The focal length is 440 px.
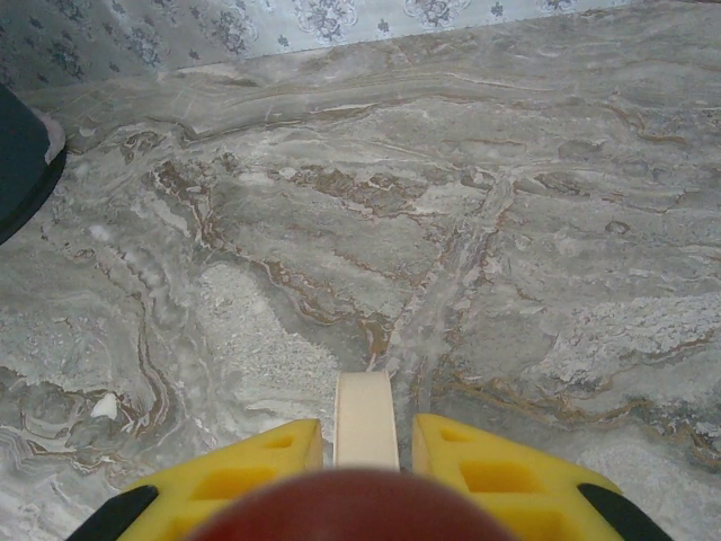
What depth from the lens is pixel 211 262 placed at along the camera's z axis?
0.36m

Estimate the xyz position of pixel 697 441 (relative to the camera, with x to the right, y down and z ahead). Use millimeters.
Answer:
(171, 87, 222)

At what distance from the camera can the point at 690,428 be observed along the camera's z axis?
22.6cm

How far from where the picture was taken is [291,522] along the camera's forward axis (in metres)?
0.06

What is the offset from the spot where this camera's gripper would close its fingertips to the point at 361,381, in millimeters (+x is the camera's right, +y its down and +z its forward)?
(-1, 10, 86)

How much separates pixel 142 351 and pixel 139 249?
104 millimetres

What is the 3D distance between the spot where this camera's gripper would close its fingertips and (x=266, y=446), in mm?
24

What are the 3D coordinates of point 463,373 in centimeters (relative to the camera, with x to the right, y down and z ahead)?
(6.2, 6.2, 26.7)

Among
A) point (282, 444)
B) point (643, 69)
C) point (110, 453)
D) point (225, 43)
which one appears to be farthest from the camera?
point (225, 43)

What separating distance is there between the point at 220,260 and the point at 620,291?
0.29m

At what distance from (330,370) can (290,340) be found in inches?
1.50

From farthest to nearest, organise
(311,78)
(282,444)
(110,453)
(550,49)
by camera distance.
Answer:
(311,78) > (550,49) > (110,453) > (282,444)

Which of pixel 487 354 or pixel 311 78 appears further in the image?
pixel 311 78

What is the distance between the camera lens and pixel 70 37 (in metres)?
0.53

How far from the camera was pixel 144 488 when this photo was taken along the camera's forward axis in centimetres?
6.4

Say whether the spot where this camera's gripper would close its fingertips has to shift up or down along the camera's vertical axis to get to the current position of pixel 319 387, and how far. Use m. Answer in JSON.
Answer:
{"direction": "down", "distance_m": 0.039}

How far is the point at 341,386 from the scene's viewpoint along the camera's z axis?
177 mm

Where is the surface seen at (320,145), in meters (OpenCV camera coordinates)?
(-0.038, -0.116, 0.407)

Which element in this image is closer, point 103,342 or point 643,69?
point 103,342

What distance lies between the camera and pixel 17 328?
0.37 meters

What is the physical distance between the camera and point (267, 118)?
17.60 inches

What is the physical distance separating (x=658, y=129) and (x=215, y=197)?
36.9 centimetres

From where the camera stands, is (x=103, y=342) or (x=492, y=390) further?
(x=103, y=342)

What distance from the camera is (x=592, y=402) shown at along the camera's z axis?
0.24 m

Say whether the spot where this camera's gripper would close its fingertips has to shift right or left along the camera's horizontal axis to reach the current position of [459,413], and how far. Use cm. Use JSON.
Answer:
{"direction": "right", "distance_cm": 5.5}

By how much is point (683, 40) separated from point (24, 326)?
0.61 meters

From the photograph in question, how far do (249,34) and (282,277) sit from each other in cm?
32.2
